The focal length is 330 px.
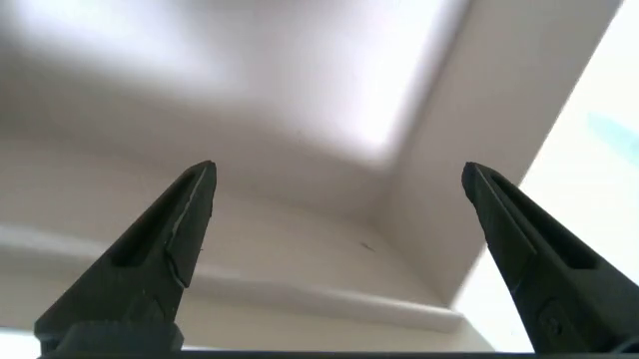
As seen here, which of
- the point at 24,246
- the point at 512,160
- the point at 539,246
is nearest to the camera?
the point at 539,246

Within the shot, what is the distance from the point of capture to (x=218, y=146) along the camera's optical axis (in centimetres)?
29.2

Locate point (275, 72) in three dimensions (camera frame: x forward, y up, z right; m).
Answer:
(0.285, 0.093, -0.037)

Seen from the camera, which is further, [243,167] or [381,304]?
[243,167]

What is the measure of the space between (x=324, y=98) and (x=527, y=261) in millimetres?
237

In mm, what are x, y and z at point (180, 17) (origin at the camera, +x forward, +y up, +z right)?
(259, 129, -110)

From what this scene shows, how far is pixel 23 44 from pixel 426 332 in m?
0.353

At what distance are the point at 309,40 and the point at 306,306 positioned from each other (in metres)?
0.216

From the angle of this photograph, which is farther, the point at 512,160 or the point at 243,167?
the point at 243,167

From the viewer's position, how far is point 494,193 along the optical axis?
4.19 inches

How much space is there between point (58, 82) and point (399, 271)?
30.5 cm

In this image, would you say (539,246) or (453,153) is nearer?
(539,246)

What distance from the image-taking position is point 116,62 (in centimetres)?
25.8

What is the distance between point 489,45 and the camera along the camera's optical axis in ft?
0.839

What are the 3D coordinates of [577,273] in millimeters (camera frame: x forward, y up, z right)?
(77, -23, 62)

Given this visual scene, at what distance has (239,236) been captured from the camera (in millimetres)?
226

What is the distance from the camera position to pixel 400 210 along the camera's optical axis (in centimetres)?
30.6

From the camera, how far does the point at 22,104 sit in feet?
0.819

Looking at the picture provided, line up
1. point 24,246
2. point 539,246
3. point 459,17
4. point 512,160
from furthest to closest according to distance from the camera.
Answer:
point 459,17, point 512,160, point 24,246, point 539,246

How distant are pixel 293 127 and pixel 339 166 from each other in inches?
2.38

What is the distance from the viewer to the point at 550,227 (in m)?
0.090

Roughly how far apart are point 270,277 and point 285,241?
54 millimetres

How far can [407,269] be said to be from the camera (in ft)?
0.871
